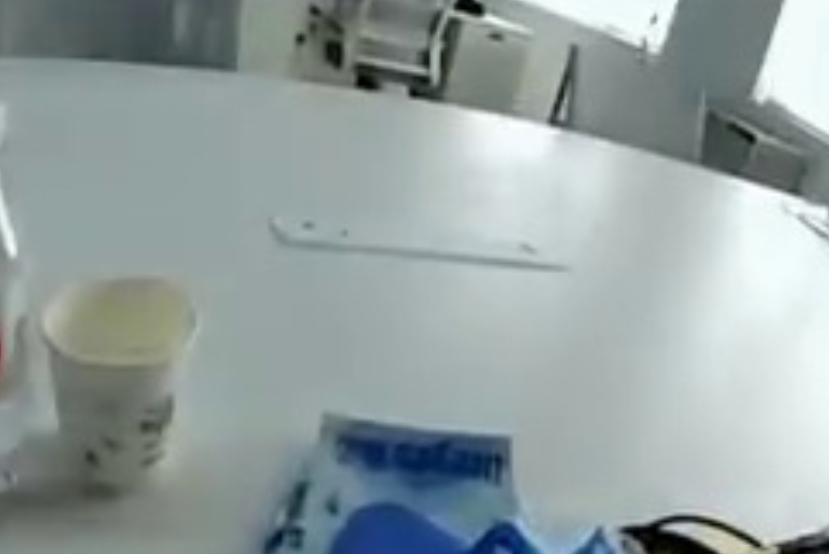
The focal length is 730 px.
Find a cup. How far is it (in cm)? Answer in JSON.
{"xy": [122, 332], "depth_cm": 31.8}
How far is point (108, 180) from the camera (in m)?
0.613
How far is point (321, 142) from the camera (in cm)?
82.5
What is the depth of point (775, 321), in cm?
70.9
